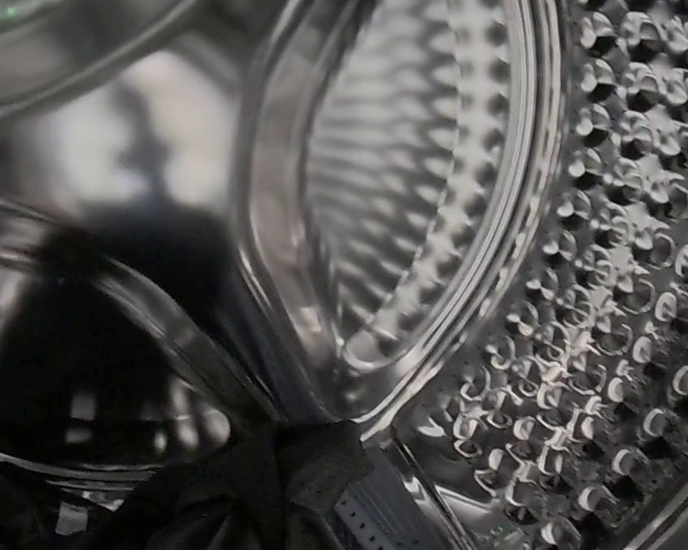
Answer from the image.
From the viewpoint of this photo, the point at (43, 25) is 11.5 centimetres away.
distance from the point at (346, 177) to the point at (13, 524) is roughly 28.5 centimetres
Going straight from the point at (43, 25) to the point at (448, 281) covers 28.7 centimetres.
Seen from the camera, of the point at (329, 243) and the point at (323, 26) the further one is the point at (329, 243).
The distance from the camera to the point at (346, 177) is 22.0 centimetres.
The point at (448, 281) appears at a camera distance of 31.3 centimetres.
